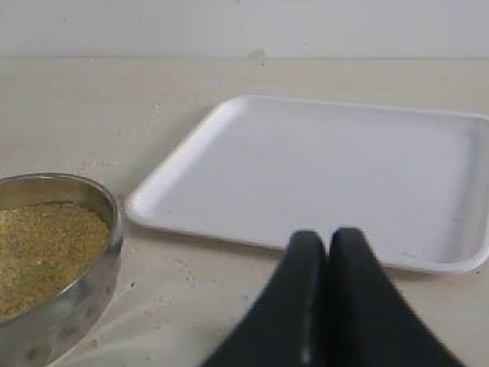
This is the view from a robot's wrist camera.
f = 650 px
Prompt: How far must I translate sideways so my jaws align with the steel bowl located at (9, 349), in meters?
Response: left: 0.151

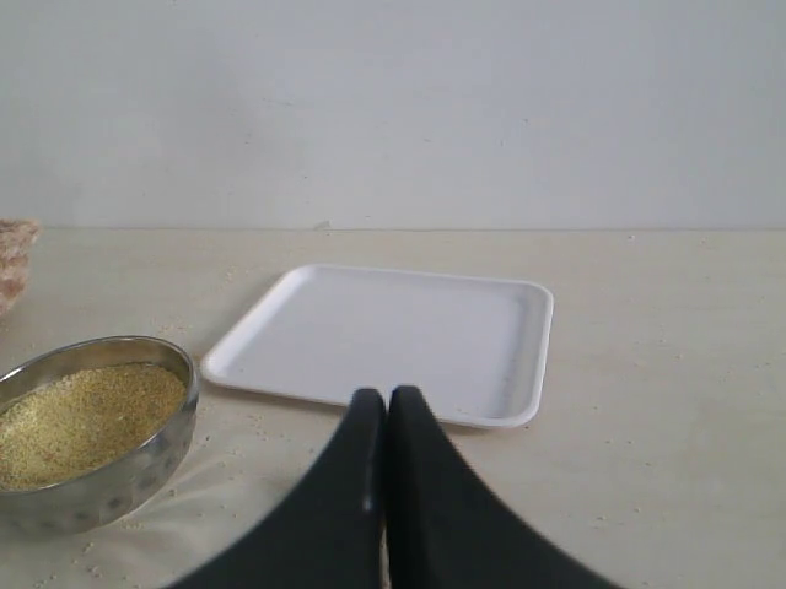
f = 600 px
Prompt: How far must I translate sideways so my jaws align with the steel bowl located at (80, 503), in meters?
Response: left: 0.157

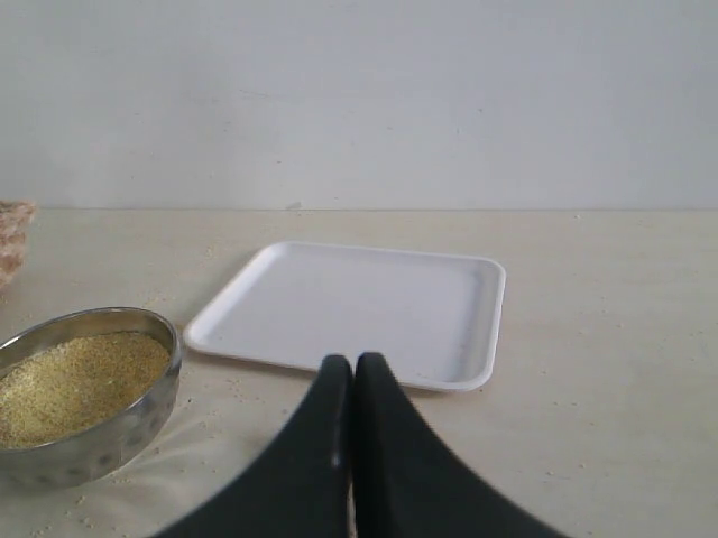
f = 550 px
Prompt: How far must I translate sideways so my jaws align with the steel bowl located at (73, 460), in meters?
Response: left: 0.157

